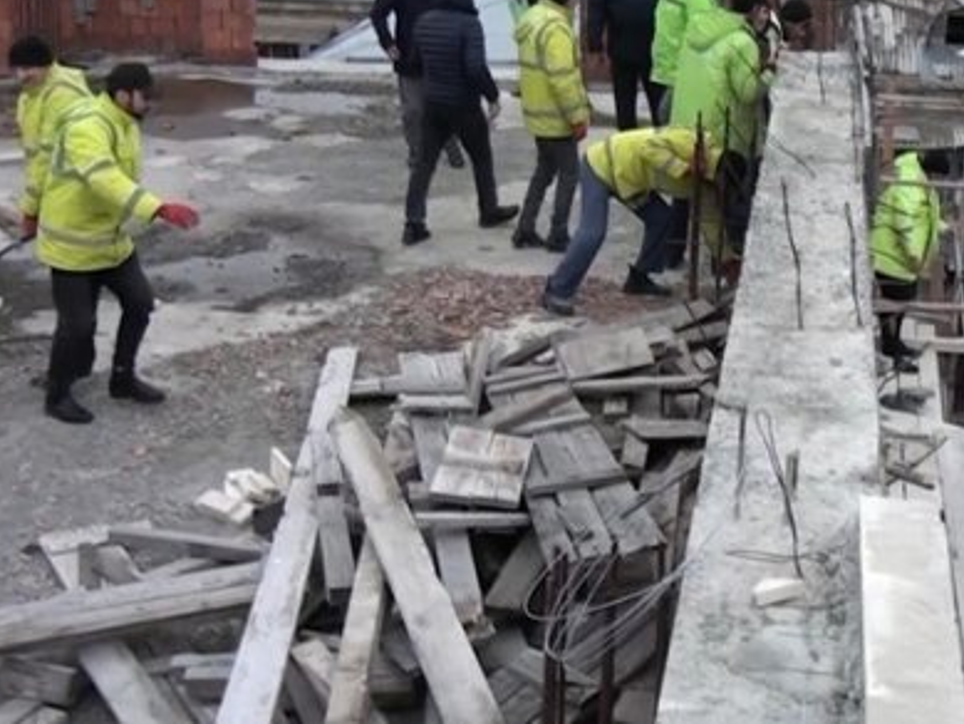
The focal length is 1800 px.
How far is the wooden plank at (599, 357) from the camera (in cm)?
650.8
